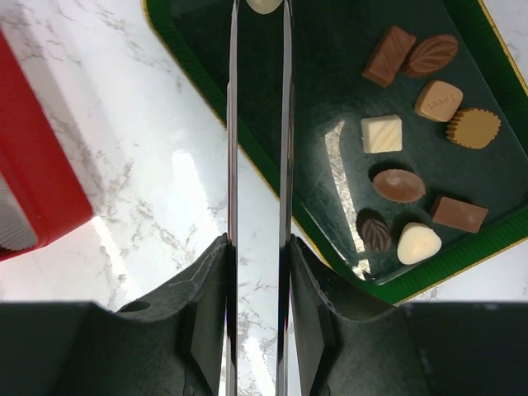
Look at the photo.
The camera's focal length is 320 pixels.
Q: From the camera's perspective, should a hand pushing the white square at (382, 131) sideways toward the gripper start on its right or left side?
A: Right.
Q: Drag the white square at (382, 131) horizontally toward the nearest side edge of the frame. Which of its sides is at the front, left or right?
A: Right.
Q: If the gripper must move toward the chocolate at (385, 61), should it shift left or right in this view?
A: Right.
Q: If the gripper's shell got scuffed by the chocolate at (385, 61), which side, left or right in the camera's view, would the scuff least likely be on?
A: Left.
